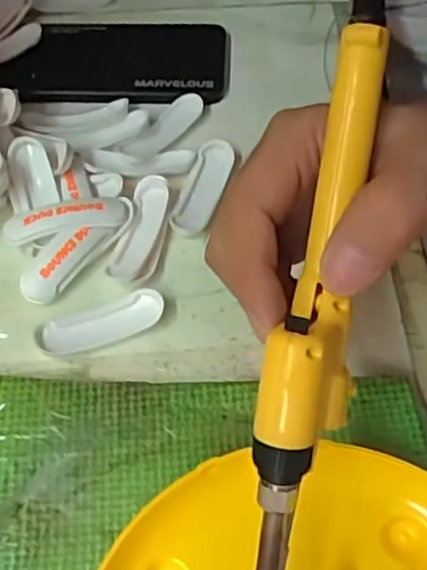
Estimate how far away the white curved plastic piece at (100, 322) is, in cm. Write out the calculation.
Endpoints: (39, 346), (164, 303)
Actual size: about 7.2 cm
Apparent size = sqrt((164 - 39)^2 + (346 - 303)^2) = 132 px
Focal length: about 640 px
Distance from the camera = focal length * actual size / apparent size = 640 * 7.2 / 132 = 34.9 cm
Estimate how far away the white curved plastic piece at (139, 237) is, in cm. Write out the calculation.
Endpoints: (163, 177), (124, 283)
Actual size: about 6.6 cm
Apparent size = sqrt((163 - 124)^2 + (283 - 177)^2) = 113 px
Distance from the camera = focal length * actual size / apparent size = 640 * 6.6 / 113 = 37.4 cm
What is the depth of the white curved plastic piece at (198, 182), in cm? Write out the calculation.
Endpoints: (225, 140), (182, 236)
Actual size: about 6.4 cm
Apparent size = sqrt((225 - 182)^2 + (236 - 140)^2) = 105 px
Distance from the camera = focal length * actual size / apparent size = 640 * 6.4 / 105 = 39.0 cm
